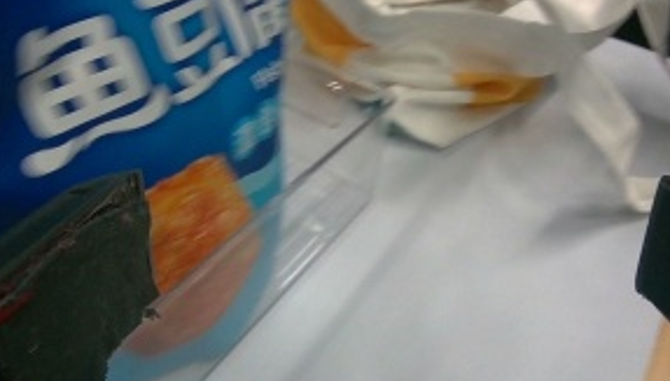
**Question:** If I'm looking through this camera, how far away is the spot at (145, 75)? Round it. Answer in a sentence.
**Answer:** The camera is separated from the spot at (145, 75) by 16 centimetres.

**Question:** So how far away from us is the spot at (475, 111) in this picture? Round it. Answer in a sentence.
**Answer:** Along the camera's viewing axis, the spot at (475, 111) is 38 centimetres out.

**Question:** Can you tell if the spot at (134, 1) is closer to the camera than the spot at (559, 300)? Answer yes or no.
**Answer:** Yes.

